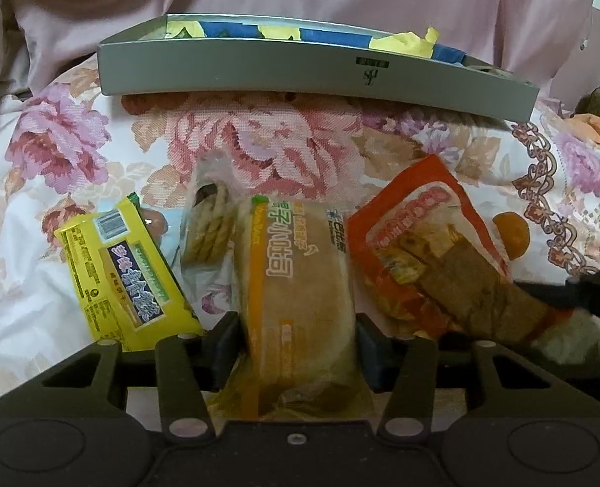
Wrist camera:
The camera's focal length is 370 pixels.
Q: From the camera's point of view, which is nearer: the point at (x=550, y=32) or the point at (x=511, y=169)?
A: The point at (x=511, y=169)
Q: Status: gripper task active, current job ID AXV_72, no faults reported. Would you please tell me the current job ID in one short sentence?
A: The current job ID is AXV_72.
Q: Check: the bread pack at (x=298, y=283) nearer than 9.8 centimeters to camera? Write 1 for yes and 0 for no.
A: 0
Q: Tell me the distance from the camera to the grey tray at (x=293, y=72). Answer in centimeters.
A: About 21.7 centimeters
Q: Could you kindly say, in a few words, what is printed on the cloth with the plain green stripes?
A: Flowers; the cloth isn't green-striped.
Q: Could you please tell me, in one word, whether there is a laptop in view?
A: No
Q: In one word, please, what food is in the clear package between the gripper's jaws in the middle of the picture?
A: Bread
